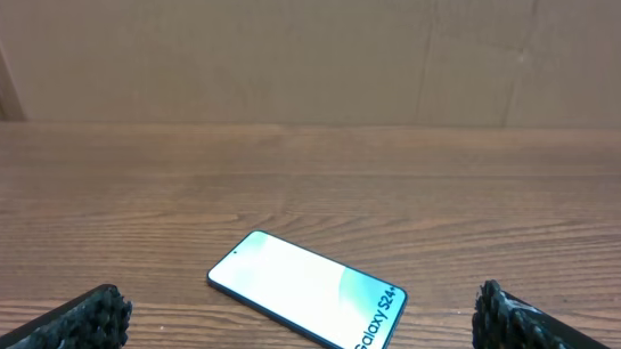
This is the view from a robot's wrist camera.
The true length of the phone, not its pixel size, is 15.7 cm.
The z-distance from the camera to the phone is 29.6 cm.
